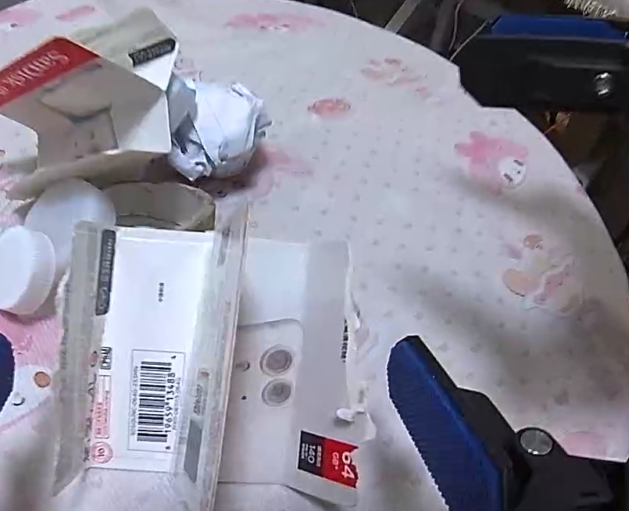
The white cap at pixel 23,268 — depth? In cm, please. 13.6 cm
Which sits closer to the camera, the surface at 338,139 or the flat card packaging at pixel 155,366, in this frame? the flat card packaging at pixel 155,366
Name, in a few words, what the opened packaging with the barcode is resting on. A pink-patterned tablecloth
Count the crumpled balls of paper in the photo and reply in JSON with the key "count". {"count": 1}
Which is closer to the camera if you compare the surface at 172,194 and the surface at 351,91? the surface at 172,194
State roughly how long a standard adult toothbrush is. A standard adult toothbrush is roughly 19 centimetres long.
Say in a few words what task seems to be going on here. Clearing rubbish off a table
